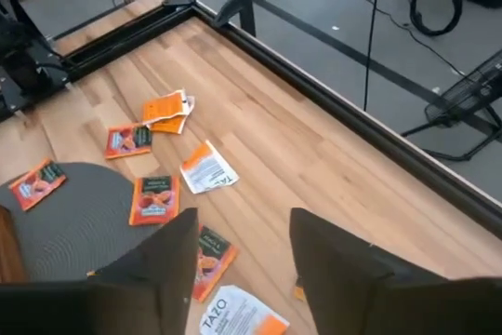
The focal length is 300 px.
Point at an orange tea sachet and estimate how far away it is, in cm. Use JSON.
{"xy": [156, 196], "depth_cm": 42.3}
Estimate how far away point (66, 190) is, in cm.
46.3
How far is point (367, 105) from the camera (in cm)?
150.2
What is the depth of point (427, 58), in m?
1.603
